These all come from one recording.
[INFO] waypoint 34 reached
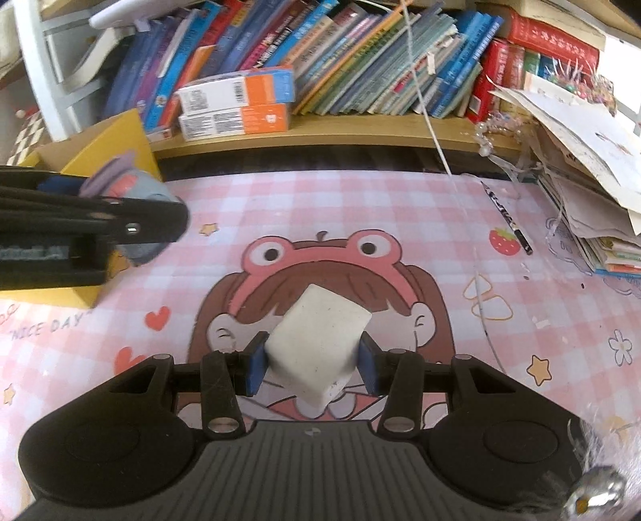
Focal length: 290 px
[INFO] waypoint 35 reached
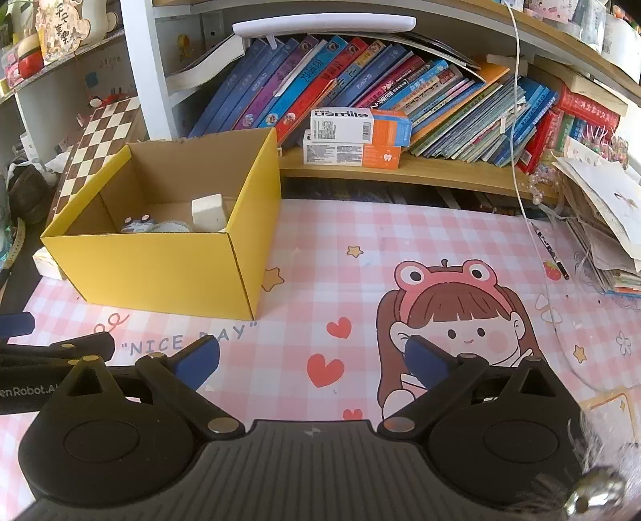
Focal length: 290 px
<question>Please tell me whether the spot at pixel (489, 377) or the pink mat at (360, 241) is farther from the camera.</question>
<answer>pink mat at (360, 241)</answer>
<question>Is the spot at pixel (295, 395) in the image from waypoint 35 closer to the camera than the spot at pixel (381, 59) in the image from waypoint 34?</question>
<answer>Yes</answer>
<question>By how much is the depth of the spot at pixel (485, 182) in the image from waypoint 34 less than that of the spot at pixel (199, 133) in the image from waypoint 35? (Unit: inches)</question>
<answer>5.2</answer>
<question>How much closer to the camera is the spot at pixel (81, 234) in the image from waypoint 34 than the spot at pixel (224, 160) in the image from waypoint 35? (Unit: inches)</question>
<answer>13.0</answer>
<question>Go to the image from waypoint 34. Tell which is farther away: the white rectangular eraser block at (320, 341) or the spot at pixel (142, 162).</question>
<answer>spot at pixel (142, 162)</answer>
